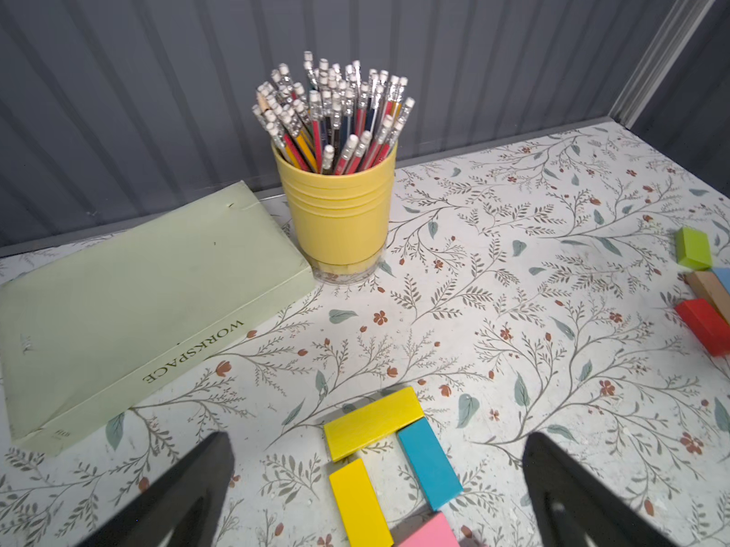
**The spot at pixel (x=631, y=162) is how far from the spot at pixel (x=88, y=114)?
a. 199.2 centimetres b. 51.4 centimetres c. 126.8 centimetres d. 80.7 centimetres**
d

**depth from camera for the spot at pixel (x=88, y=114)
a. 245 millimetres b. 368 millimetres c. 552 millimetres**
b

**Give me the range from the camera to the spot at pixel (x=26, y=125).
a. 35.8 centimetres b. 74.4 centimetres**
a

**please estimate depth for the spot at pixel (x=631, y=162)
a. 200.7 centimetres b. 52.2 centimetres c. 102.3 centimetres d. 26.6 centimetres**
b

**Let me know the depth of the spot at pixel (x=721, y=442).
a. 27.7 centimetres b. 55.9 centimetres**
a

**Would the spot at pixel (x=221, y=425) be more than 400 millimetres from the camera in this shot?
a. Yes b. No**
b

